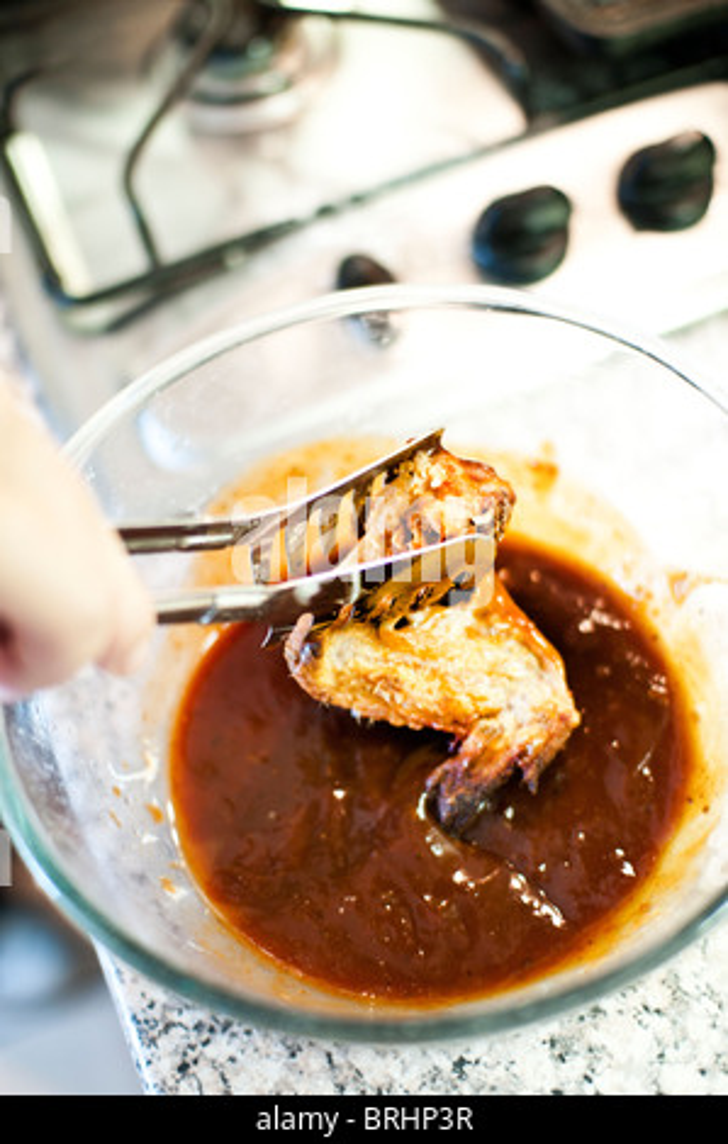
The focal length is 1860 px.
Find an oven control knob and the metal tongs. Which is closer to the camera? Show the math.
Oven control knob: pixel (668, 183), depth ≈ 66.8 cm
Metal tongs: pixel (295, 546), depth ≈ 56.0 cm
Depths: 56.0 < 66.8
Closer: metal tongs
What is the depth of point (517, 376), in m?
0.650
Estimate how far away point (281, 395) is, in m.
0.645
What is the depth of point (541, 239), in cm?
66.1
